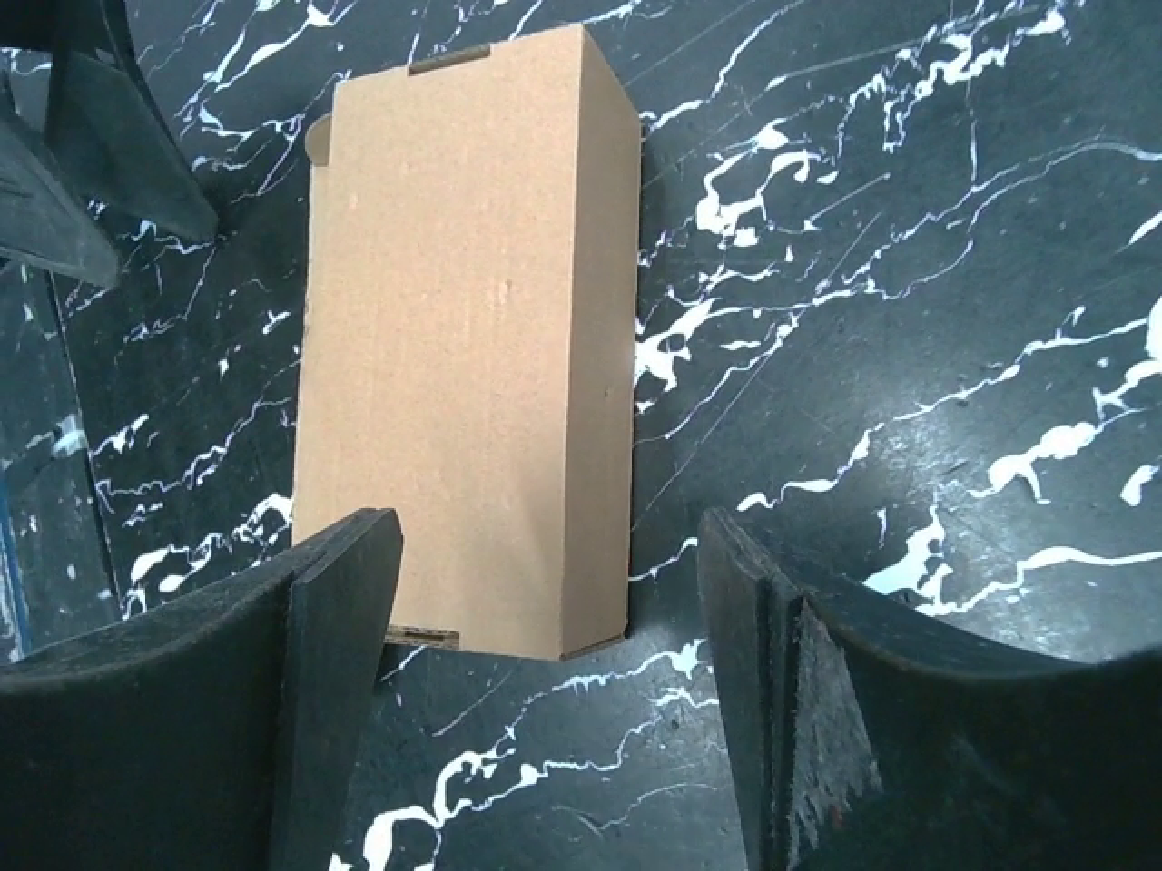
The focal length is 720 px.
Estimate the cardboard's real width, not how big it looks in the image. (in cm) 10.6 centimeters
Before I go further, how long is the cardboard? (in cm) 17.8 centimeters
